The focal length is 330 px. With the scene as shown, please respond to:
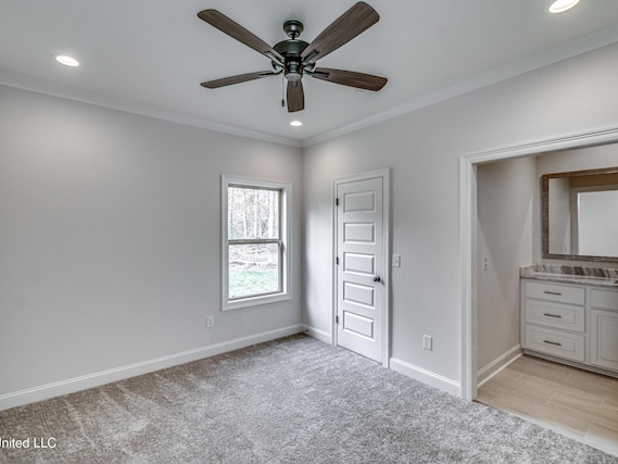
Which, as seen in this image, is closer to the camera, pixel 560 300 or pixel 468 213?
pixel 468 213

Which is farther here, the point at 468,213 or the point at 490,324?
the point at 490,324

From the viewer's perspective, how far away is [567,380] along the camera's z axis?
3.13m

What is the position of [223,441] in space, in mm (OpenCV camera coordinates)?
(-580, 1413, 2220)

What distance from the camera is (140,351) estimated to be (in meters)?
3.22

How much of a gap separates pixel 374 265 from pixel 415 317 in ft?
2.22

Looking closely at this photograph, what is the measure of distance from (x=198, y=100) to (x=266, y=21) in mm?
1395

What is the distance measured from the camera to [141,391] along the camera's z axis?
2892mm

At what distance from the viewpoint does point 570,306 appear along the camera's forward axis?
11.2 feet

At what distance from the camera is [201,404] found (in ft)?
8.80

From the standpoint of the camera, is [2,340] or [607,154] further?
[607,154]

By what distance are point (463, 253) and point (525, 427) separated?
1310 mm

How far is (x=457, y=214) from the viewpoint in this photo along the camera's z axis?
9.17 ft

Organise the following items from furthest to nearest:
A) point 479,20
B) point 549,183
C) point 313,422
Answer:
point 549,183 > point 313,422 > point 479,20

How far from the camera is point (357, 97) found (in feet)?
9.83

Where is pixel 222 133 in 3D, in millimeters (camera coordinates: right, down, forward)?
(-998, -1134, 3773)

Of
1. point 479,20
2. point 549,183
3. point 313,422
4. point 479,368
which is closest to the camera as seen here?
point 479,20

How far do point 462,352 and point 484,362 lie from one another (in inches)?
26.4

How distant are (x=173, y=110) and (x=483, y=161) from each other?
294 centimetres

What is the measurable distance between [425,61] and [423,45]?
9.2 inches

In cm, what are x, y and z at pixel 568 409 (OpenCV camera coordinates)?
(207, 141, 263)

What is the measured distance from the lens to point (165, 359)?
3376mm

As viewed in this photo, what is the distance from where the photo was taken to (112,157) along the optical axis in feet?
10.0
